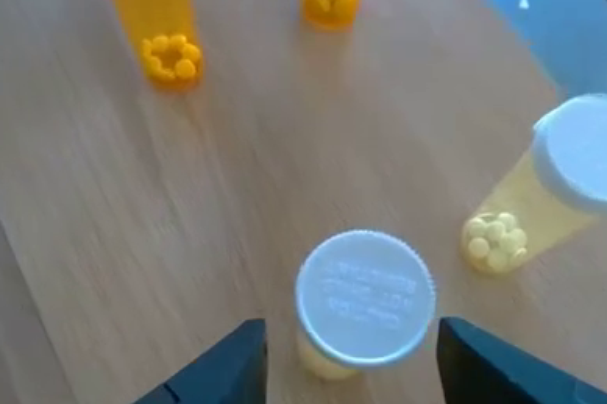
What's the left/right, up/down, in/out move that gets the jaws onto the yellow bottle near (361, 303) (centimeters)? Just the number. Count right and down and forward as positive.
-0.1, -1.2, -0.9
